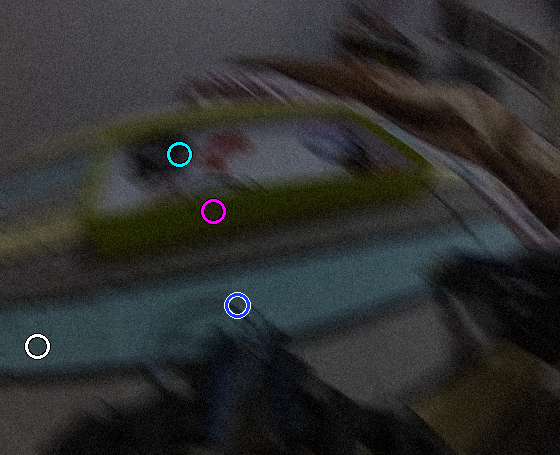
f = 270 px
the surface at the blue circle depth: 13.6 centimetres.
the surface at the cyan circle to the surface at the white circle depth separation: 12.1 centimetres.
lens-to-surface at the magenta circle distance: 15.6 centimetres.
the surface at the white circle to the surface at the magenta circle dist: 13.3 centimetres.
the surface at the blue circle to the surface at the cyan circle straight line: 14.4 centimetres.
